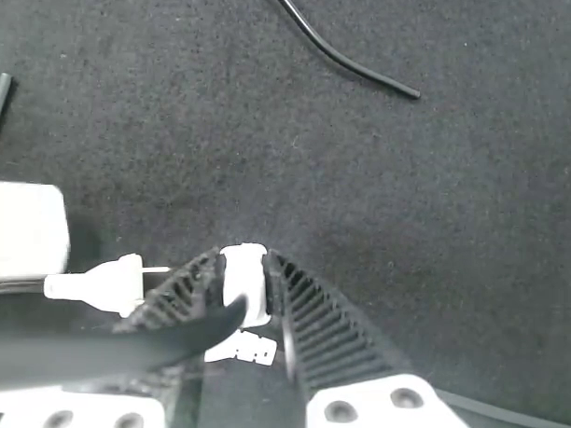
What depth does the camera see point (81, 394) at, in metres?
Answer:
About 0.077 metres.
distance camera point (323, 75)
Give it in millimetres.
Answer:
About 192 millimetres.
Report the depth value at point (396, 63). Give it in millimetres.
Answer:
About 194 millimetres.
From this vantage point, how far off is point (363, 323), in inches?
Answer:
About 3.9 inches.
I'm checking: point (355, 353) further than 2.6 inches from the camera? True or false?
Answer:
True.
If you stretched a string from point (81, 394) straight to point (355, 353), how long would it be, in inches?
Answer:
About 2.1 inches.
